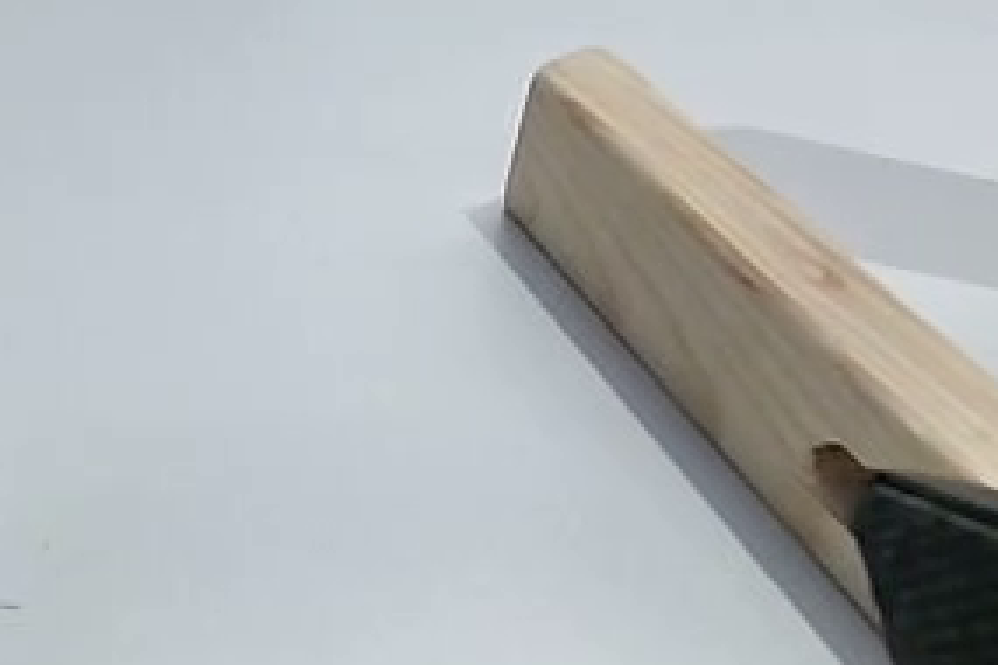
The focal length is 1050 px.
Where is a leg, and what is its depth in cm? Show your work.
Position in the image: (772, 313)
Edge pixels: (725, 455), (876, 276)
Size in the image = √((876 - 725)² + (455 - 276)²) = 234 px
True size ≈ 3.8 cm
Distance = focal length × true size / size in the image = 1050 × 3.8 / 234 = 17.1 cm
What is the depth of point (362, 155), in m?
0.25
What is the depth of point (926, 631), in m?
0.09
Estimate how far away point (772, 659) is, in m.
0.17
